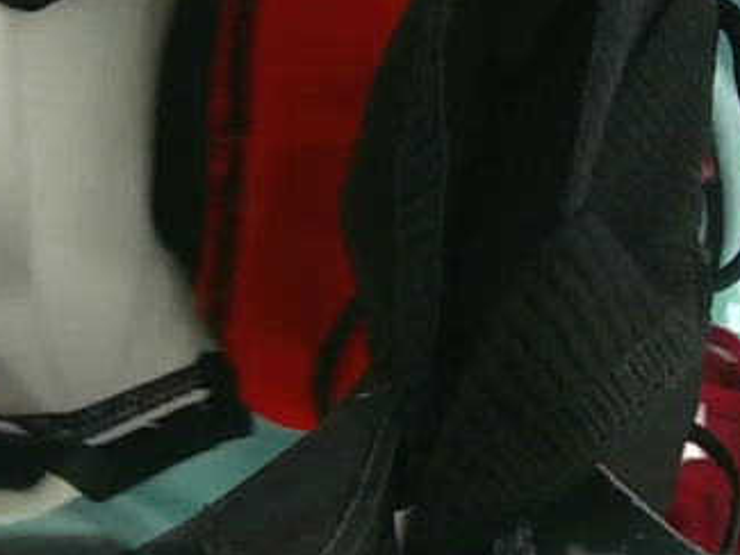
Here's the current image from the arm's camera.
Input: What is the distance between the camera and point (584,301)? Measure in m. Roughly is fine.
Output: 0.09m
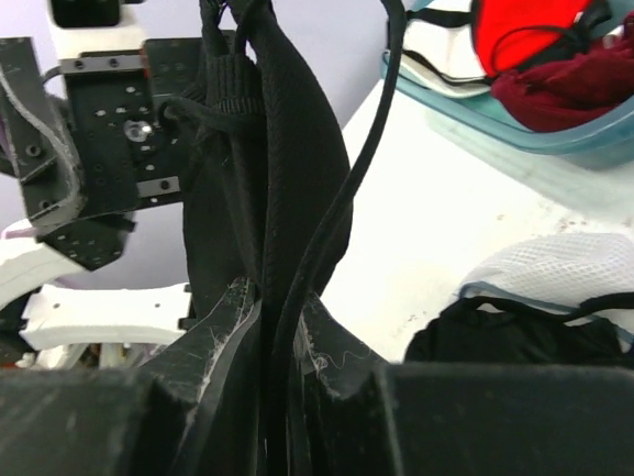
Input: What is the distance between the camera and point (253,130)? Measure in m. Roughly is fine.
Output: 0.14m
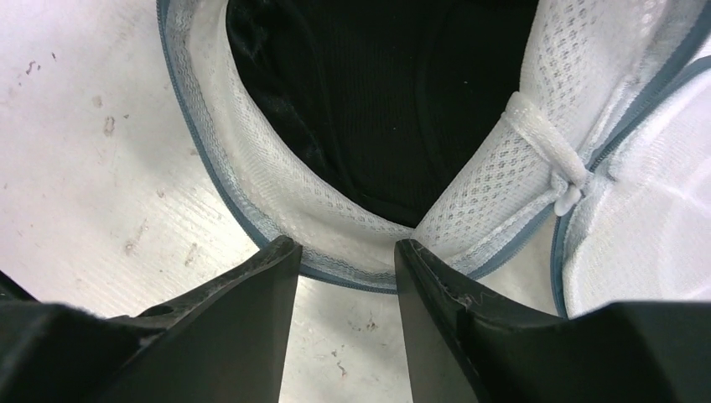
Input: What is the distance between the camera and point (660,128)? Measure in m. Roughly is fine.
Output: 0.18m
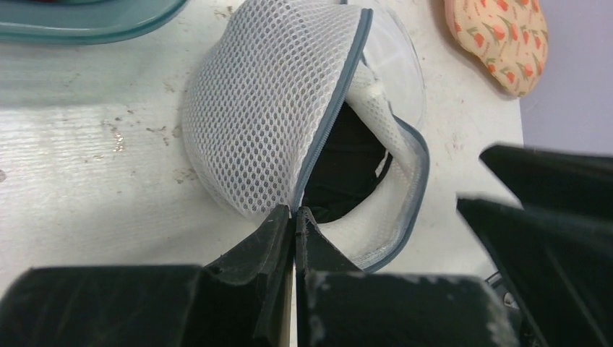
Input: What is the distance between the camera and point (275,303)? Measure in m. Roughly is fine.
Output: 0.08m
